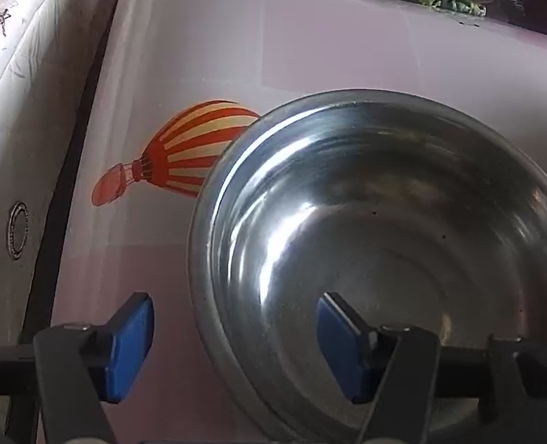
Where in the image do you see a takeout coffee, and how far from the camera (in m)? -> I can't spot any takeout coffee.
Locate a pink balloon-print cover and estimate the distance from the camera (m). -> column 232, row 48, 0.286 metres
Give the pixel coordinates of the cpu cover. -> I don't see any cpu cover in this image.
Which is further into the scene, the point at column 306, row 112 or the point at column 520, row 64? -> the point at column 520, row 64
